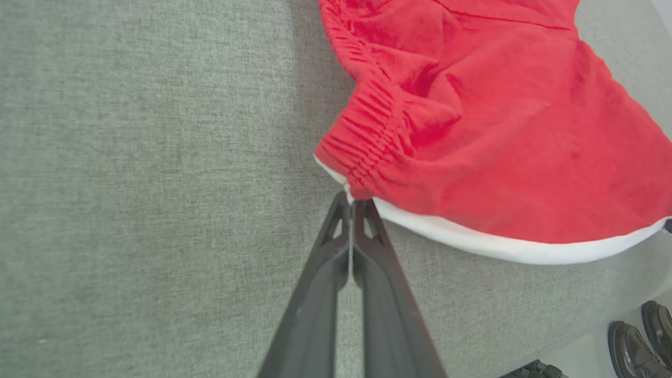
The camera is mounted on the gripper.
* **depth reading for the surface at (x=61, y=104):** 9.9 centimeters
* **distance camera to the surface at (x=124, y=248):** 10.2 centimeters
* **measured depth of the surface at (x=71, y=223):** 9.8 centimeters
